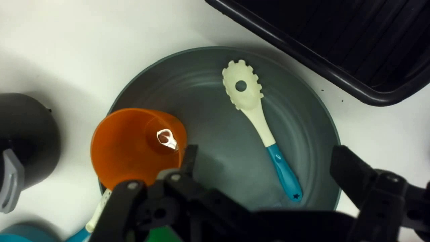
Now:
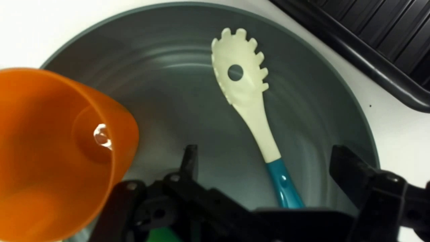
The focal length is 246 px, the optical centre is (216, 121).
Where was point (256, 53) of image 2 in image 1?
[253, 73]
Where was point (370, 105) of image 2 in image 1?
[342, 100]
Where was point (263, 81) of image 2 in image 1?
[260, 91]
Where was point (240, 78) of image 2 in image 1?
[244, 89]
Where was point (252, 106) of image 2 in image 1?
[254, 108]
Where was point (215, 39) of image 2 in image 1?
[224, 68]
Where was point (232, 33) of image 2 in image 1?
[236, 62]
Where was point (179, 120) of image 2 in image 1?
[205, 120]
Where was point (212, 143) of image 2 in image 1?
[228, 134]
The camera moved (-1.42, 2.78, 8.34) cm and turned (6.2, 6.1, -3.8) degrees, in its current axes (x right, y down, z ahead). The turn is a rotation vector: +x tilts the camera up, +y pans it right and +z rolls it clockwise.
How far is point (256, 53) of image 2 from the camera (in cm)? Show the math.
Match in image 1: (253, 73)
Lens distortion: small
Corrected for the turn = (253, 73) rotated by (-6.2, -6.1, 3.8) degrees = (228, 102)
Shift in y = 102 - 53 = 49 px
Pixels from centre = 102 - 121 = -19 px
Depth = (focal length × move down - pixels from centre × move ahead) / shift = (246 × 2.78 - (-19) × 8.34) / 49 = (683.88 - (-158.46)) / 49 = 842.34 / 49 = 17.2 cm
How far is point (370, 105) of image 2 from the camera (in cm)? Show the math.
Match in image 1: (342, 100)
Lens distortion: small
Corrected for the turn = (342, 100) rotated by (-6.2, -6.1, 3.8) degrees = (311, 134)
Shift in x = 311 - 370 = -59 px
Pixels from centre = 311 - 216 = 95 px
Depth = (focal length × move right - pixels from centre × move ahead) / shift = (246 × (-1.42) - 95 × 8.34) / (-59) = (-349.32 - 792.3) / (-59) = -1141.62 / (-59) = 19.3 cm
